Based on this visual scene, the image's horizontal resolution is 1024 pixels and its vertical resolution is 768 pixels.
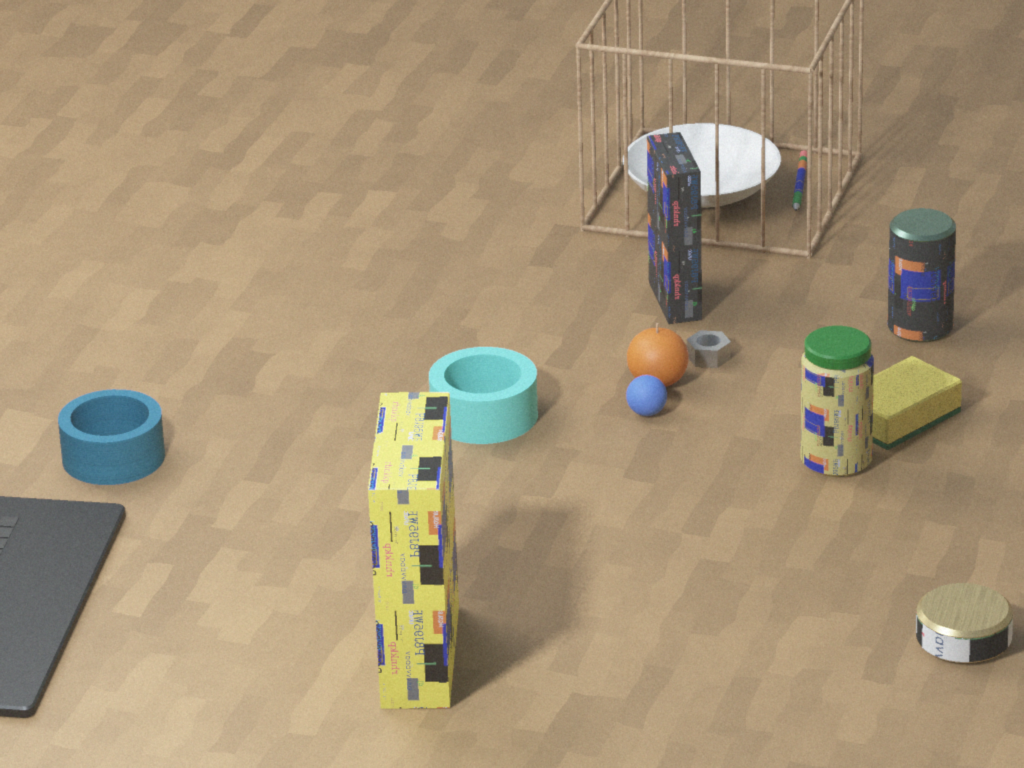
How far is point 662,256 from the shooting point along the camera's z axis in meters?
4.03

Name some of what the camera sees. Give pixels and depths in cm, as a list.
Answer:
- can (921, 275): 395.6 cm

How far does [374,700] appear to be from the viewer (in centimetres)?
348.7

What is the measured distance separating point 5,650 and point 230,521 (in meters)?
0.29

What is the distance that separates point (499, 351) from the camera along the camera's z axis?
3.91m

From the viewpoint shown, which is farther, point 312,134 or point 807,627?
point 312,134

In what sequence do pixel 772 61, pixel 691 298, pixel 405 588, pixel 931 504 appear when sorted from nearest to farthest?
pixel 405 588
pixel 931 504
pixel 691 298
pixel 772 61

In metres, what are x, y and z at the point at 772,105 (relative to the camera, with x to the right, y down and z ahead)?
(0.285, -0.304, 4.351)

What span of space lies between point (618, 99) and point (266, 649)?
97.4 cm

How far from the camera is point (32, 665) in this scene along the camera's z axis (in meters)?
3.53

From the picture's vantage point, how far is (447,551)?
3.46 m

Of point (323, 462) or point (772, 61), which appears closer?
point (323, 462)

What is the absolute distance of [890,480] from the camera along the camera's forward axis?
377.6 centimetres

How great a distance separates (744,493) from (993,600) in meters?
0.32

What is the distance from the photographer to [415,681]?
345.9 cm

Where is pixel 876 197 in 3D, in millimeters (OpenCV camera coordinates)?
(391, -200, 4272)

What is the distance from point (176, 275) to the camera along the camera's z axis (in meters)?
4.17

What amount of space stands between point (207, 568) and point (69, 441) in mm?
222
